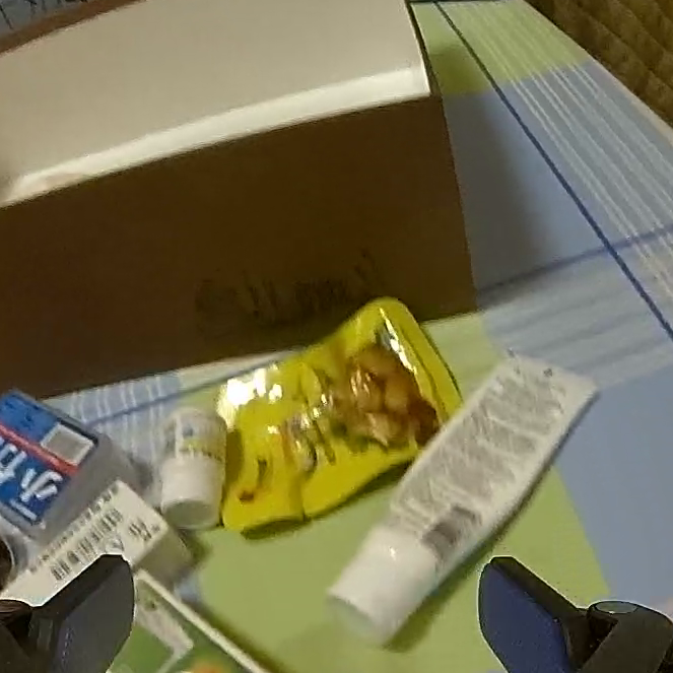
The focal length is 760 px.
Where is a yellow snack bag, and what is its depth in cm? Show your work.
Pixel: (322, 421)
Opposite edges: (230, 472), (440, 357)
Apparent size = sqrt((440 - 230)^2 + (472 - 357)^2) = 239 px
True size: about 10.2 cm
Depth = focal length * true size / apparent size = 760 * 10.2 / 239 = 32.4 cm
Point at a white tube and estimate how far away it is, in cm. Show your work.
Pixel: (486, 458)
Opposite edges: (415, 460), (499, 528)
Apparent size = sqrt((499 - 415)^2 + (528 - 460)^2) = 108 px
True size: about 4.1 cm
Depth = focal length * true size / apparent size = 760 * 4.1 / 108 = 28.9 cm
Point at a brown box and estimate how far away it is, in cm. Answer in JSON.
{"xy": [198, 164], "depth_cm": 28.1}
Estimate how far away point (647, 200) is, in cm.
36.2
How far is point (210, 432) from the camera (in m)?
0.316
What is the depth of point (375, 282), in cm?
33.1
